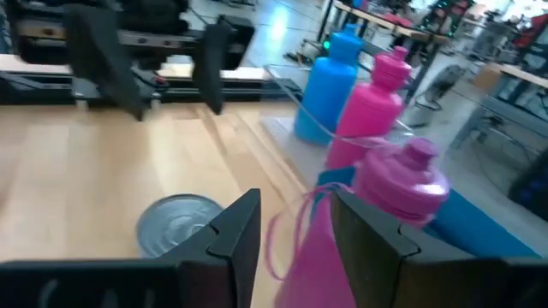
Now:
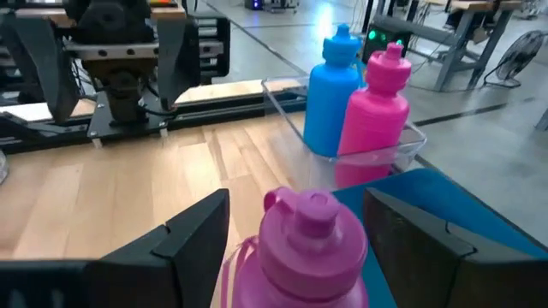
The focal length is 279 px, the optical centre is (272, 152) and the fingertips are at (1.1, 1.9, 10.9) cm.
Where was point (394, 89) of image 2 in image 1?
[395, 86]
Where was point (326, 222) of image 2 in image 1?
[428, 156]
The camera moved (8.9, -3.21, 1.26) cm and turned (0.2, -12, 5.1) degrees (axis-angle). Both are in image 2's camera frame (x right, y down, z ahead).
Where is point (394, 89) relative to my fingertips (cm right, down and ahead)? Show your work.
Match in image 1: (395, 86)
Lens distortion: small
With the camera's turn undone = (395, 86) rotated by (-0.2, 12, -5.1) degrees = (465, 64)
Shift in x = 465 - 394 = 71 px
Pixels from centre = 465 - 272 = 193 px
Depth = (focal length × move right - pixels from centre × move ahead) / shift = (279 × 8.9 - 193 × 1.26) / 71 = (2483.1 - 243.18) / 71 = 2239.92 / 71 = 31.5 cm
Right of the camera = (x - centre x) × depth / focal length = (394 - 272) × 31.5 / 279 = 13.8 cm
Down from the camera = (y - centre y) × depth / focal length = (89 - 152) × 31.5 / 279 = -7.1 cm
Offset = (right, down, depth) - fingertips = (13.8, -7.1, 31.5) - (1.1, 1.9, 10.9) = (12.7, -9.0, 20.6) cm
Would closing now pinch that exact spot? no
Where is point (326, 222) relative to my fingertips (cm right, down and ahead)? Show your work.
Match in image 1: (428, 156)
Lens distortion: small
With the camera's turn undone = (428, 156) rotated by (-0.2, 12, -5.1) degrees = (516, 139)
Shift in x = 516 - 326 = 190 px
Pixels from centre = 516 - 272 = 244 px
Depth = (focal length × move right - pixels from centre × move ahead) / shift = (279 × 8.9 - 244 × 1.26) / 190 = (2483.1 - 307.44) / 190 = 2175.66 / 190 = 11.5 cm
Right of the camera = (x - centre x) × depth / focal length = (326 - 272) × 11.5 / 279 = 2.2 cm
Down from the camera = (y - centre y) × depth / focal length = (222 - 152) × 11.5 / 279 = 2.9 cm
Offset = (right, down, depth) - fingertips = (2.2, 2.9, 11.5) - (1.1, 1.9, 10.9) = (1.1, 1.0, 0.6) cm
Would closing now pinch that exact spot? maybe
